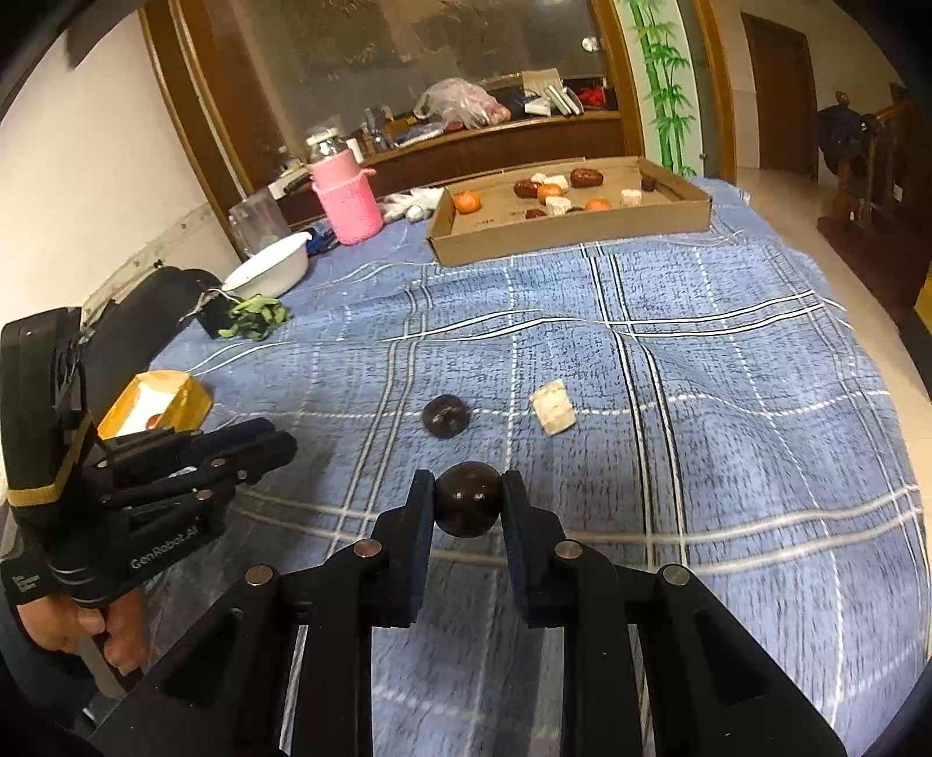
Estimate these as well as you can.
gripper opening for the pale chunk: 1.9 cm.
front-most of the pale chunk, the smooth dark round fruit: The smooth dark round fruit.
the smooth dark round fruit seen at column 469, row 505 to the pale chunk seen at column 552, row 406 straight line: 7.8 cm.
